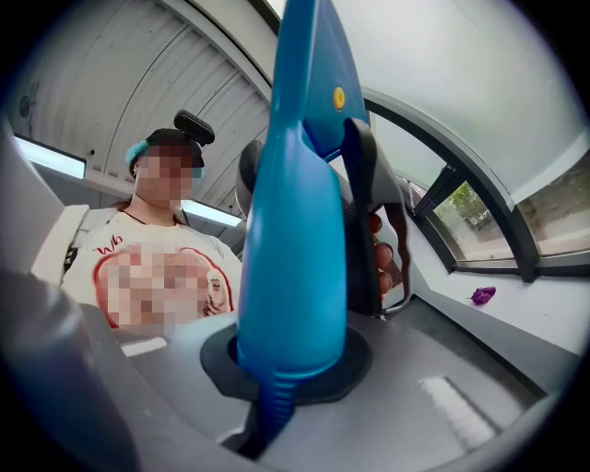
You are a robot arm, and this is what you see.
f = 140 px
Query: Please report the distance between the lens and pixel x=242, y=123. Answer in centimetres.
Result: 135.0 cm, roughly.
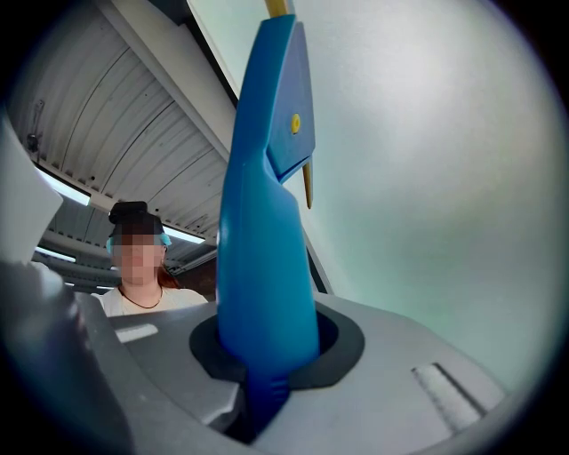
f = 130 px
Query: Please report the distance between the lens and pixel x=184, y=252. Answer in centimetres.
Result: 340.2 cm, roughly.
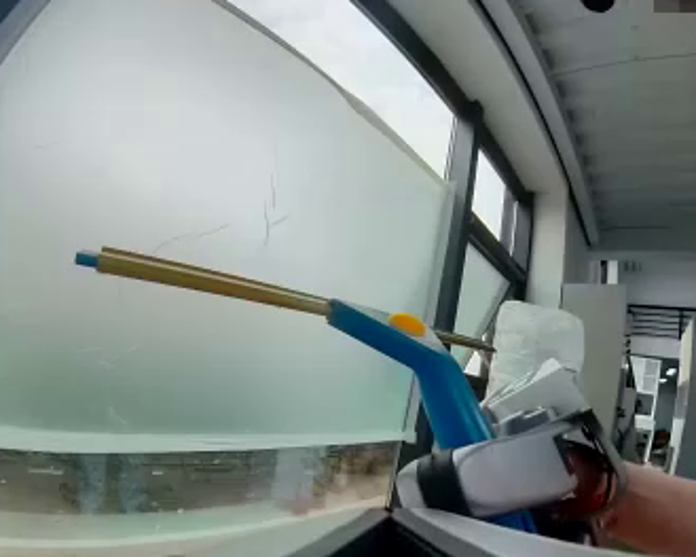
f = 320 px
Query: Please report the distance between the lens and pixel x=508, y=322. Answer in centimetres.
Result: 77.4 cm, roughly.
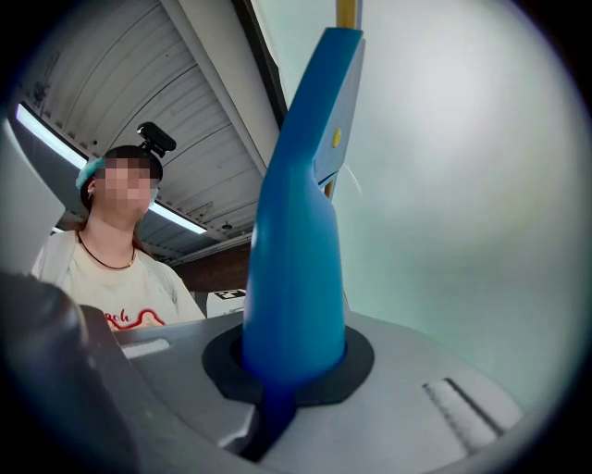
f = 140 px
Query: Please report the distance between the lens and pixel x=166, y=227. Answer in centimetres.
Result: 235.7 cm, roughly.
